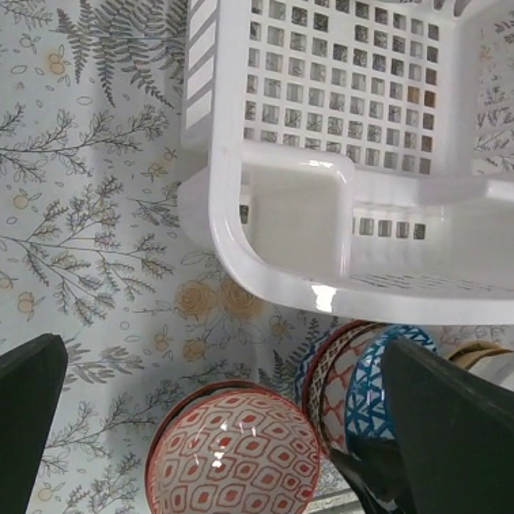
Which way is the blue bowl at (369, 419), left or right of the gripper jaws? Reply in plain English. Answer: Aligning the TCP with the blue bowl at (369, 419) requires a shift to the right.
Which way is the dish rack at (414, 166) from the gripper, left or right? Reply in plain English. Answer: Relative to my fingers, the dish rack at (414, 166) is on my right.
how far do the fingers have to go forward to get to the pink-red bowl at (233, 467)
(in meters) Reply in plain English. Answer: Projected onto the approach axis, the distance from the fingertips to the pink-red bowl at (233, 467) comes to 0.063 m.
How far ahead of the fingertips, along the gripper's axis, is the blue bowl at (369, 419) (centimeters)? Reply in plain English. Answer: In the gripper's forward direction, the gap from the tips to the blue bowl at (369, 419) measures 6.5 cm.
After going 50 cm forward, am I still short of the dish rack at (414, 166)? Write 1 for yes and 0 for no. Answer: 0
